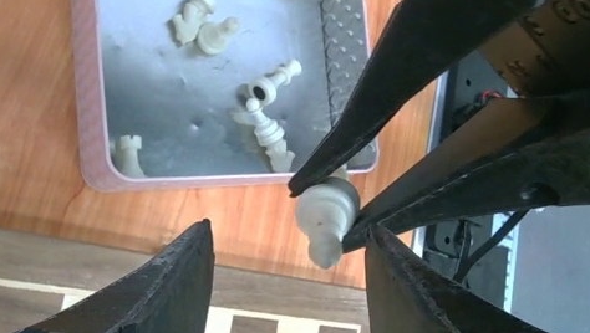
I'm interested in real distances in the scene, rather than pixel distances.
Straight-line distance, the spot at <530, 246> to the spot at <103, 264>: 40.1 cm.
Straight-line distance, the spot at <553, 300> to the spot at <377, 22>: 32.0 cm.
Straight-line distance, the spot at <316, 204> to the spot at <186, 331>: 7.4 cm.
